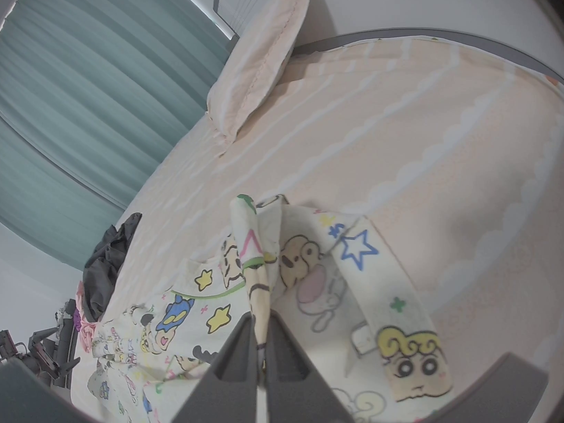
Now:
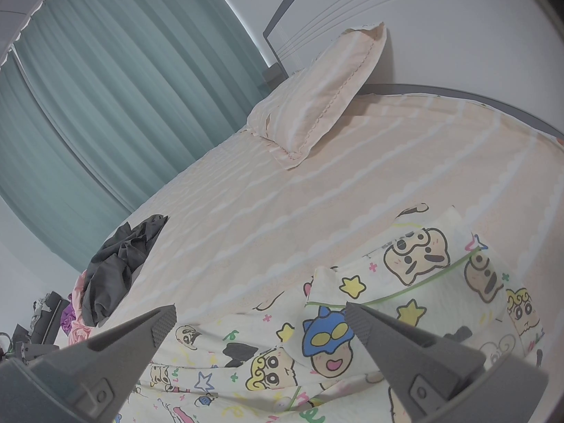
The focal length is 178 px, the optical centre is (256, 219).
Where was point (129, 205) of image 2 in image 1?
[122, 204]
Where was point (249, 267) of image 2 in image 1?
[172, 261]
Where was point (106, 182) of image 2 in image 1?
[95, 187]
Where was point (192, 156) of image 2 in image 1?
[170, 144]
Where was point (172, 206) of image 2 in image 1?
[147, 203]
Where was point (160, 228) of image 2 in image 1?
[136, 226]
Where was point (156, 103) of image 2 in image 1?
[124, 101]
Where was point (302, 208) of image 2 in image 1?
[213, 200]
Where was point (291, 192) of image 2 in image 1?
[212, 182]
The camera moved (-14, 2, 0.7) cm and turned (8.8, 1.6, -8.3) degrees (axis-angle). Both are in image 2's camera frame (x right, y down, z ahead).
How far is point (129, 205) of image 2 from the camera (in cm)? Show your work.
In image 1: (122, 204)
Lens distortion: too large to triangulate
Estimated depth: about 149.6 cm
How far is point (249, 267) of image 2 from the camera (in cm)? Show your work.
In image 1: (172, 261)
Lens distortion: too large to triangulate
Estimated depth: about 23.7 cm
